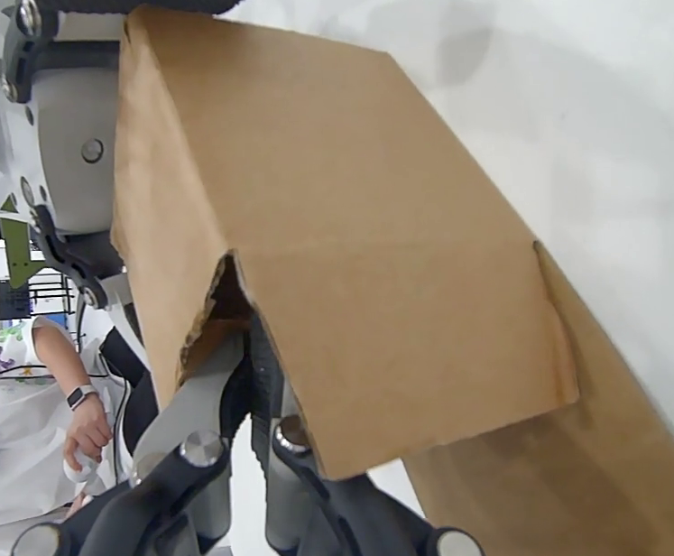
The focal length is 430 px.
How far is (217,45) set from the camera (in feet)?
0.334

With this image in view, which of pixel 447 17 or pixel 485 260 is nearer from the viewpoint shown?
pixel 485 260

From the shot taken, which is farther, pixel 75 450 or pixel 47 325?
pixel 47 325

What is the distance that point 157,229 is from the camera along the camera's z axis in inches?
3.88

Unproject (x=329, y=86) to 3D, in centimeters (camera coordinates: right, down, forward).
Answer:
(-0.3, -4.8, 11.3)

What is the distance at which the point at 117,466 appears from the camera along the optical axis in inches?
30.23

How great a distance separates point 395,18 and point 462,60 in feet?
0.109

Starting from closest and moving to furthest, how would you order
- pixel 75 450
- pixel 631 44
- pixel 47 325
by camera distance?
pixel 631 44
pixel 75 450
pixel 47 325

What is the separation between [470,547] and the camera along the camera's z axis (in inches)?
2.68

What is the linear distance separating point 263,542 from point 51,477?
2.353ft

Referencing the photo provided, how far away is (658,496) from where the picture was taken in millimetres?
90

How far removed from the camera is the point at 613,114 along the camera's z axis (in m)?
0.097

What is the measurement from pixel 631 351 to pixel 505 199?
46 millimetres

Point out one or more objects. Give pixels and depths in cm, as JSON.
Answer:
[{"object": "carton", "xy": [351, 229], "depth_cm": 8.7}]

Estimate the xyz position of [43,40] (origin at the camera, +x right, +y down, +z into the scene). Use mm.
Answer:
(-69, -57, 94)

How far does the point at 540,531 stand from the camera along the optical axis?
11.1 centimetres

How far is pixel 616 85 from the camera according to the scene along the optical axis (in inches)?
3.79

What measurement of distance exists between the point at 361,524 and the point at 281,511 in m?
0.022
